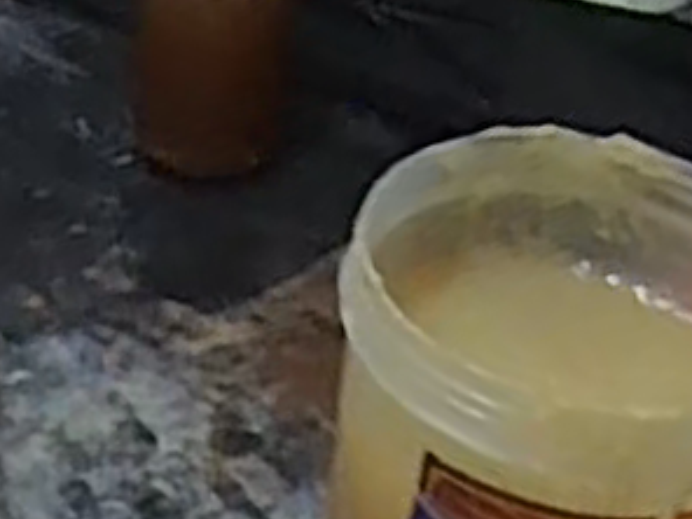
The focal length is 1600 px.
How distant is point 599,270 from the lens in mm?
472

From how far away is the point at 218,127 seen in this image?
2.015 feet

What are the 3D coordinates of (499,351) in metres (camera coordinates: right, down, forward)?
(0.041, 0.025, 0.437)

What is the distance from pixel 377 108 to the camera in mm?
673

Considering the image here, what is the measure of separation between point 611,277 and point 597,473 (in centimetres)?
10.8

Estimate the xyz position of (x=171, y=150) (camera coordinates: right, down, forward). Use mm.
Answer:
(-68, -43, 621)

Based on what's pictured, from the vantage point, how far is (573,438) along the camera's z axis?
14.38 inches

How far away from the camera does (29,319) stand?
0.556 m

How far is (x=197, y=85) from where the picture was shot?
1.987 feet

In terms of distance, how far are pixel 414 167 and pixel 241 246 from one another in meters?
0.184

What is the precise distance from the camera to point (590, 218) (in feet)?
1.523

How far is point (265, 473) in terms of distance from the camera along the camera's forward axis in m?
0.511

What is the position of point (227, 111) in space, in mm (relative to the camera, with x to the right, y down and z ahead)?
(-45, -57, 612)

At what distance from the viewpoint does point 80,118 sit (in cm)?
65.9

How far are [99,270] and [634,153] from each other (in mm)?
222

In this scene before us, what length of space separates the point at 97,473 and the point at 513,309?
0.479 ft
